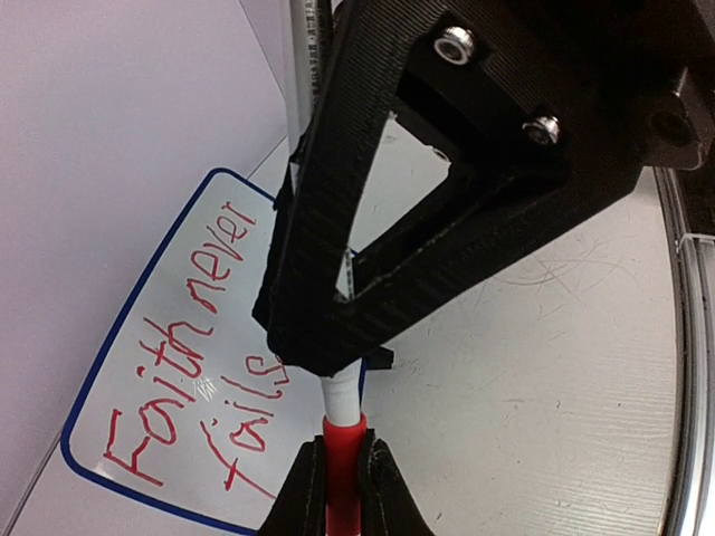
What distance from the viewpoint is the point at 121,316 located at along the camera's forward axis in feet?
0.734

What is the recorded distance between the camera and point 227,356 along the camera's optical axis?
0.872ft

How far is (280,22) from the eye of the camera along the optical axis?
0.673 m

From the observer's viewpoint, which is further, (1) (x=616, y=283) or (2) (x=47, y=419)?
(2) (x=47, y=419)

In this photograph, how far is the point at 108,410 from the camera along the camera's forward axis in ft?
0.623

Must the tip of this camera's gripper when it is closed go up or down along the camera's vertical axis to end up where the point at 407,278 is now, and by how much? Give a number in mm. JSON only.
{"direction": "up", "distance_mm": 49}

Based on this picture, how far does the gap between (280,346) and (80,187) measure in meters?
0.573

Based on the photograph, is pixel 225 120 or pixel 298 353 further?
pixel 225 120

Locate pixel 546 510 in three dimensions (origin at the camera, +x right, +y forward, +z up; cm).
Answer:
(15.5, 22.5, -19.5)

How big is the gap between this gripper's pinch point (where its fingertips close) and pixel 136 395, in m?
0.179

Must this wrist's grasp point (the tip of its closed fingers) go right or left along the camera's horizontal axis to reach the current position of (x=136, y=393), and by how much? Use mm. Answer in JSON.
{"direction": "left", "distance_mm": 135}

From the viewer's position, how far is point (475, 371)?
332 mm

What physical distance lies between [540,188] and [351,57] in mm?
40

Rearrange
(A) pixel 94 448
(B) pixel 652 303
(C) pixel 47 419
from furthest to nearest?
(C) pixel 47 419 > (B) pixel 652 303 > (A) pixel 94 448

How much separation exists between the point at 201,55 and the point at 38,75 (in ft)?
1.017

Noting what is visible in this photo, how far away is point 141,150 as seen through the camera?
549 mm

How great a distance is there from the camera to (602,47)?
48 mm

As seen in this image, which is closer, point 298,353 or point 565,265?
point 298,353

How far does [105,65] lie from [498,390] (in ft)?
2.224

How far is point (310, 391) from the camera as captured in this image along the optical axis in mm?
297

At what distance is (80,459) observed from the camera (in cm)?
16.3

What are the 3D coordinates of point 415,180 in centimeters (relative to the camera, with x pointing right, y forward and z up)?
(10.1, 55.8, 12.2)

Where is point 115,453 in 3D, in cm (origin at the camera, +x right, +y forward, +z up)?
(-14.0, 17.9, -11.6)

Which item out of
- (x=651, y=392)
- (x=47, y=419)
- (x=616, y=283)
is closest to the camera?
(x=651, y=392)

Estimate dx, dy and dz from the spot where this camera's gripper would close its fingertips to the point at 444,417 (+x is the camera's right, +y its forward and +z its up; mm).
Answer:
(85, 218, -87)

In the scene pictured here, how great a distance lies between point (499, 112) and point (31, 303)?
2.030 ft

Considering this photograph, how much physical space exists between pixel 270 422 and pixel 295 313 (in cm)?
22.6
